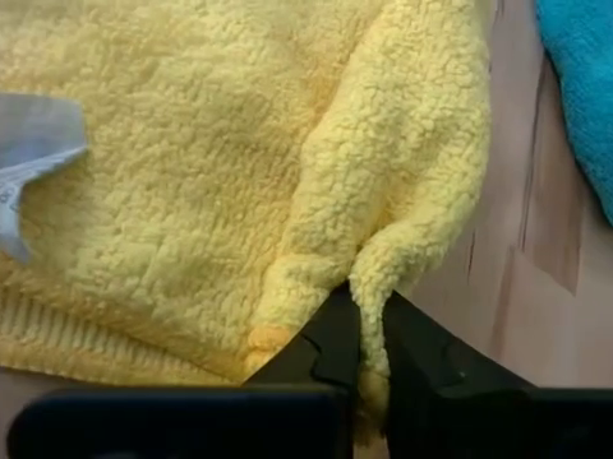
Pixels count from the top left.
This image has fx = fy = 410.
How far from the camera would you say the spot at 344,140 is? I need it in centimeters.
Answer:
around 10 centimeters
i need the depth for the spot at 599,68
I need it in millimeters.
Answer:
around 164 millimeters
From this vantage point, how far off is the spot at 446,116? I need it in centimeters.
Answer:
around 11 centimeters
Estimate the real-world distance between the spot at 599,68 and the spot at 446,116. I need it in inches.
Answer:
around 4 inches
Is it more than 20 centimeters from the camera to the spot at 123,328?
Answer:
no
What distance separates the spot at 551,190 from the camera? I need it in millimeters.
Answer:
around 150 millimeters
